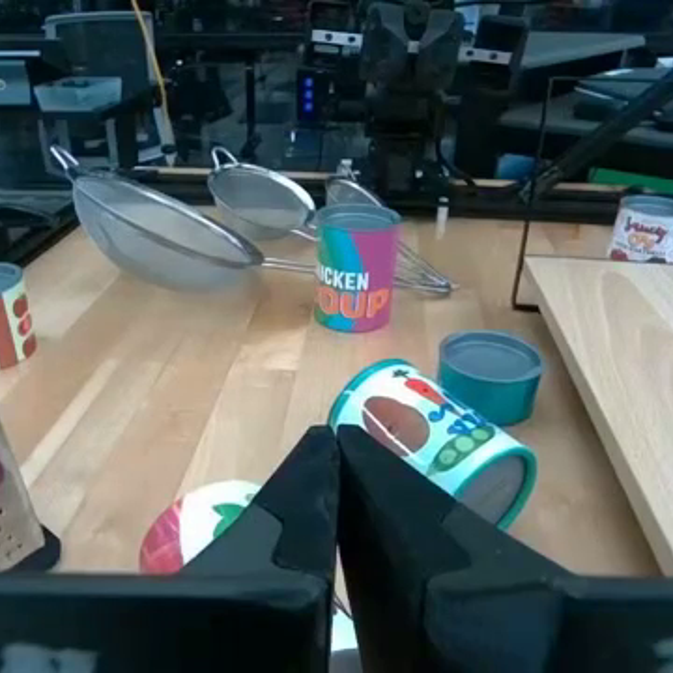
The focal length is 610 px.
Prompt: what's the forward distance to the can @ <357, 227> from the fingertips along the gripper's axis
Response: 36.0 centimetres.

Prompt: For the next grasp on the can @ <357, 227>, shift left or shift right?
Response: Right.

